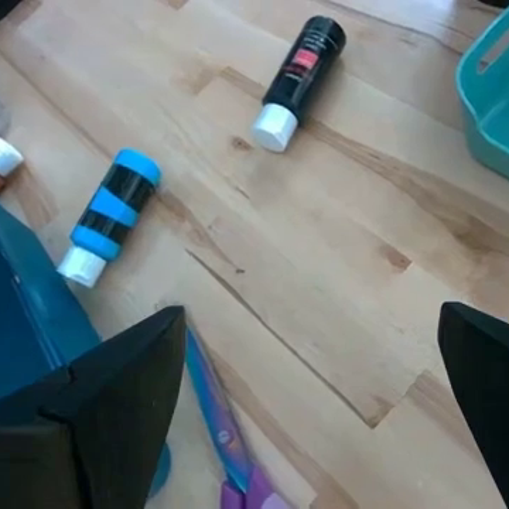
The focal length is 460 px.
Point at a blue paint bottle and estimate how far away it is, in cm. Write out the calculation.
Position in the image: (129, 184)
Edges: (75, 279), (144, 156)
Size in the image = √((144 - 75)² + (279 - 156)²) = 141 px
True size ≈ 9.8 cm
Depth = focal length × true size / size in the image = 460 × 9.8 / 141 = 32.0 cm
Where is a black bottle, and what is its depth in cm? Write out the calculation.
Position in the image: (320, 43)
Edges: (279, 72), (314, 92)
Size in the image = √((314 - 279)² + (92 - 72)²) = 40 px
True size ≈ 2.8 cm
Depth = focal length × true size / size in the image = 460 × 2.8 / 40 = 32.2 cm
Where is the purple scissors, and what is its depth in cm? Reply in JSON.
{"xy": [232, 451], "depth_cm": 25.0}
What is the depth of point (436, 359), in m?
0.247
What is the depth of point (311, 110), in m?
0.336
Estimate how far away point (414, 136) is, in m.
0.303
